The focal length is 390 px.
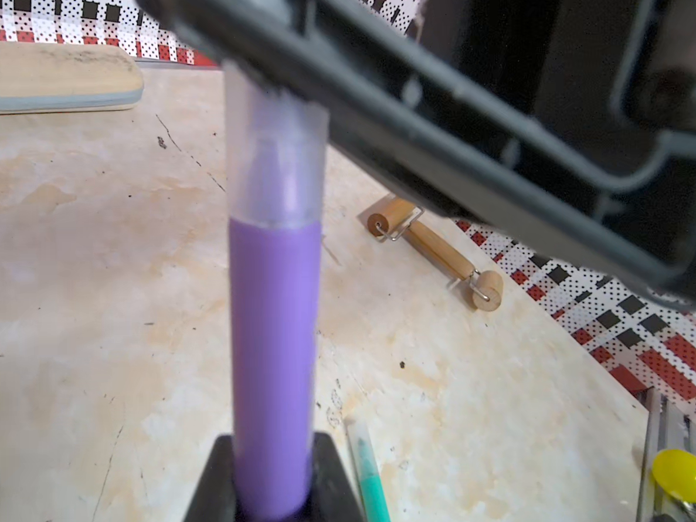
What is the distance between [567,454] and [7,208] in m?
0.552

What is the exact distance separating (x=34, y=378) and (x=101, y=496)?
0.079 metres

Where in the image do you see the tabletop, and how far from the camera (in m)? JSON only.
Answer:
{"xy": [66, 251], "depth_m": 0.273}

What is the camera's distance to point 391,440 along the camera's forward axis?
34.0 cm

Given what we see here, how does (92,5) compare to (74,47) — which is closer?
(74,47)

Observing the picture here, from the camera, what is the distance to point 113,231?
307 millimetres

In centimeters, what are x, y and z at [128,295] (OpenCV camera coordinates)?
(-17.0, 2.6, 28.1)

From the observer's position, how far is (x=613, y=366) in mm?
650

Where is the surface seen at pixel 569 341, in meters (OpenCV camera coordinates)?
(0.280, 0.096, 0.596)

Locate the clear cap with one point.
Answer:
(276,160)

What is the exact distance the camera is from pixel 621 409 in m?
0.555

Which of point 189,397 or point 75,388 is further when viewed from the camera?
point 189,397

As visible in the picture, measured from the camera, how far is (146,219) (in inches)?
13.18

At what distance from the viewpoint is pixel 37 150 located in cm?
31.0

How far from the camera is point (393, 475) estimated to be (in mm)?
322

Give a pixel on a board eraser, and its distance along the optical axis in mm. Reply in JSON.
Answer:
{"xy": [41, 78], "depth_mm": 314}

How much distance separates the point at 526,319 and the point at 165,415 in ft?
1.551

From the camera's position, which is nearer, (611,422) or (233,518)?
(233,518)

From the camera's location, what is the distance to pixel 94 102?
36.5 centimetres

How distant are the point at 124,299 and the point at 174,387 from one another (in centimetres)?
7.5

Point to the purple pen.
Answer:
[273, 361]
